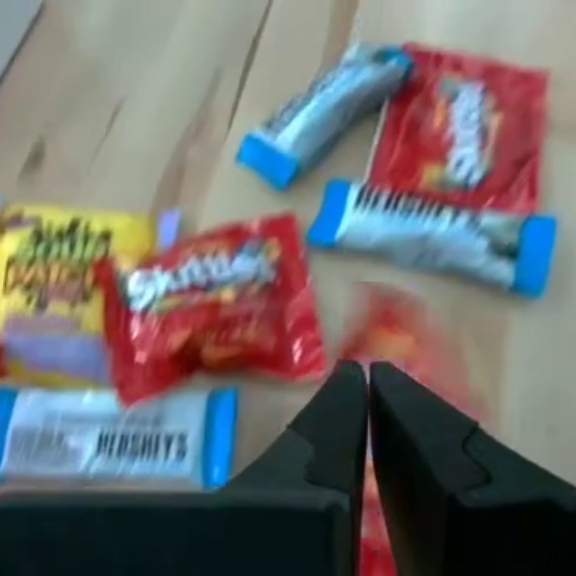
The red packet seen at x=463, y=125 to the yellow Sour Patch packet seen at x=29, y=336, how far, in mm? Format: JSON
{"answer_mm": 194}
The red packet seen at x=463, y=125 is how far from the camera, in mm? Format: JSON
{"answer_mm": 228}
please estimate depth for the yellow Sour Patch packet seen at x=29, y=336
(in mm) Format: JSON
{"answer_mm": 184}
How wide is the red packet seen at x=463, y=125, so I know how far to open the claw, in mm? Format: JSON
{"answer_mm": 70}
